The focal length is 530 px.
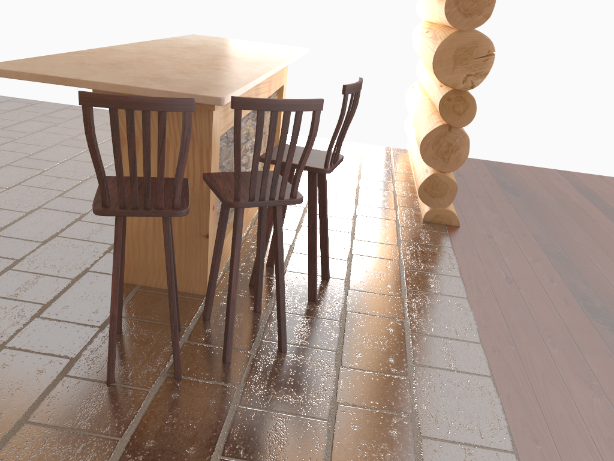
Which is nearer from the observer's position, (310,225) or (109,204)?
(109,204)

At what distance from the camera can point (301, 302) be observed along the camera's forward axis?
327 centimetres

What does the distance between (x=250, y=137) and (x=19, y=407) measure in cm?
242

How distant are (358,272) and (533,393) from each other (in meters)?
1.39

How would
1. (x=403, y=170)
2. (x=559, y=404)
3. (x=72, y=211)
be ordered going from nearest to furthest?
(x=559, y=404) → (x=72, y=211) → (x=403, y=170)

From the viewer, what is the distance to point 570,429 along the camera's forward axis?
2.48 meters

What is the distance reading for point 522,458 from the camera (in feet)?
7.49

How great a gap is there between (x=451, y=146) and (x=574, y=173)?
3.34 metres

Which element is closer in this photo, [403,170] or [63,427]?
[63,427]

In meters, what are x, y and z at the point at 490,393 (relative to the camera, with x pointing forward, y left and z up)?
(2.66, -0.92, -0.81)

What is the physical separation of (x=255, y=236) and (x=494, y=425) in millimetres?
2235

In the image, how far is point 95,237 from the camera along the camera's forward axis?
3786 millimetres

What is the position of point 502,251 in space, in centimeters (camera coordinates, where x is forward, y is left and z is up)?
(432, -159, -17)

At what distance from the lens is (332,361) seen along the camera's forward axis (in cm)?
276

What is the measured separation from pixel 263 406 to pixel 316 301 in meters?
0.99

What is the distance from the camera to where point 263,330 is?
9.69 ft

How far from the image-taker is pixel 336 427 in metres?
2.34

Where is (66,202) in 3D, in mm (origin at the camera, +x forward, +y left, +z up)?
(4304, 1949, 226)

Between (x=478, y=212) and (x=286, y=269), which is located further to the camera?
(x=478, y=212)

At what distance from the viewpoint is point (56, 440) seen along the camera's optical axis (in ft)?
6.93

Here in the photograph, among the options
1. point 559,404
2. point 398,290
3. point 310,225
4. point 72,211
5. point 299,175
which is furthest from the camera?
point 72,211

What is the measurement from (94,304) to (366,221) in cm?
240

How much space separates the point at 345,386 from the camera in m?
2.59
